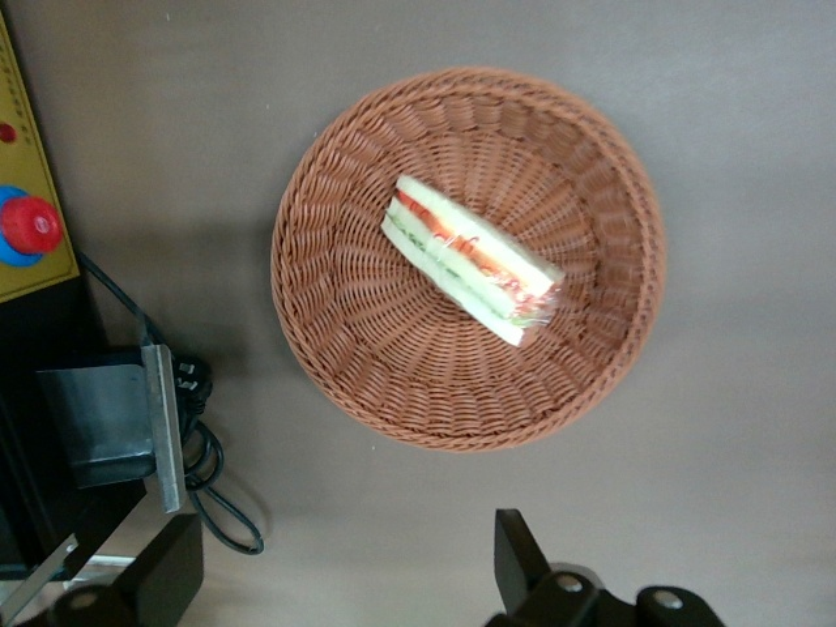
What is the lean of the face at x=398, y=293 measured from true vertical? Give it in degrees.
83

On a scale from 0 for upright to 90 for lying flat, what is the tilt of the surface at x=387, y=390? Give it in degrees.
30

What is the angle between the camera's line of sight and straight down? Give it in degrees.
19

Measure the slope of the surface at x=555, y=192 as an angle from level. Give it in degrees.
14

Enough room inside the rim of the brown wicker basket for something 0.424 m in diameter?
No.

